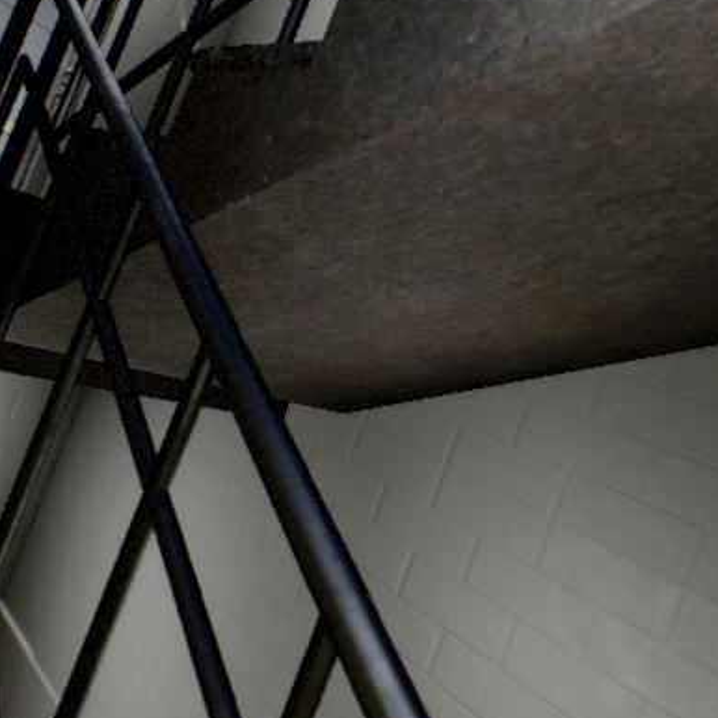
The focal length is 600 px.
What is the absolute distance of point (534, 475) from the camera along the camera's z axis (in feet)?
6.76

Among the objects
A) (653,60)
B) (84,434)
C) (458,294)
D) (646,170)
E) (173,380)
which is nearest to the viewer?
(653,60)

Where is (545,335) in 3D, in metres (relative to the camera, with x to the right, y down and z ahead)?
(0.50, -0.07, 1.63)

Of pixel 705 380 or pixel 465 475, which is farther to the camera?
pixel 465 475

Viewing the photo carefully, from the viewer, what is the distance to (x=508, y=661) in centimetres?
201

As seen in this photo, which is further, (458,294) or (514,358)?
(514,358)

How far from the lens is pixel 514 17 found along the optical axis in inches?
25.8

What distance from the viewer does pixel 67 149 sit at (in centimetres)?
108

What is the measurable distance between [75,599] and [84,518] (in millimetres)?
419

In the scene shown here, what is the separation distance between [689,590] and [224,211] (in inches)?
65.4

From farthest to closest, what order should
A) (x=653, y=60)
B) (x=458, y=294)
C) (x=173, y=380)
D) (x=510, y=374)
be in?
(x=173, y=380)
(x=510, y=374)
(x=458, y=294)
(x=653, y=60)

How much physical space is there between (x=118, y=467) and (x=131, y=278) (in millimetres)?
2530

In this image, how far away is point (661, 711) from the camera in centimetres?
177

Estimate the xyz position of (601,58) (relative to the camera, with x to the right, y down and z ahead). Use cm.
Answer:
(26, -33, 64)

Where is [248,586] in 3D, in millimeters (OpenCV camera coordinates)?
(-486, 963, 2651)

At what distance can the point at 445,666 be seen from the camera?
212 centimetres

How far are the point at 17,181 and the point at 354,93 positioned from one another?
2925 mm

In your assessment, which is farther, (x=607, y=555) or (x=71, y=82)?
(x=607, y=555)

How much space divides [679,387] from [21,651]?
3.69m

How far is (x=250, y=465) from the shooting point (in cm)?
278

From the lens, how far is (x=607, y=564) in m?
1.90

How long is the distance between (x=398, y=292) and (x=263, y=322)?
0.34 m

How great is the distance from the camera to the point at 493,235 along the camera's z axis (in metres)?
1.03
